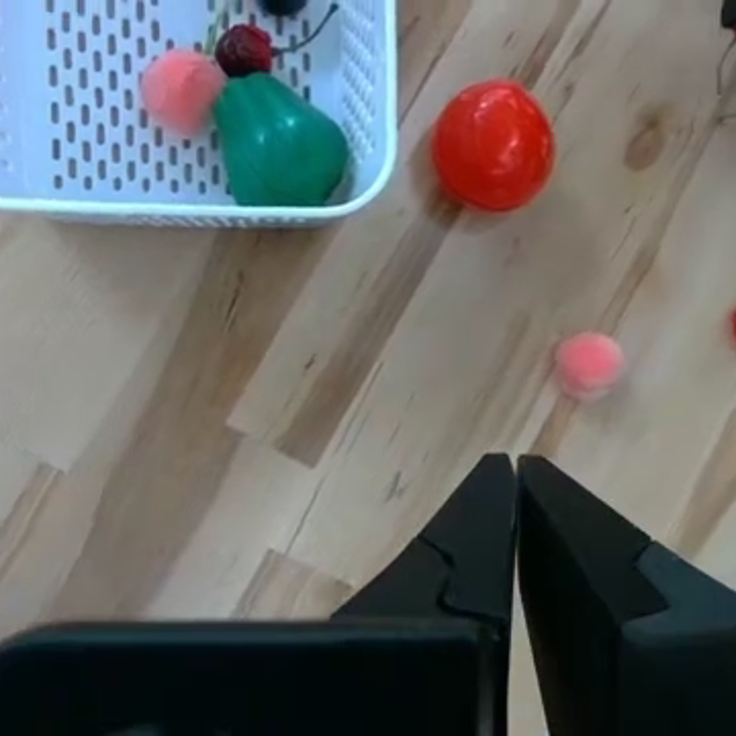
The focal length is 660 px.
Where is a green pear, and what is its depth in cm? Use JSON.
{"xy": [281, 142], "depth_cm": 25.0}
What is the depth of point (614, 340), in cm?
34.0
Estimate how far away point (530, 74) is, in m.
0.321
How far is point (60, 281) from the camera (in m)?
0.270
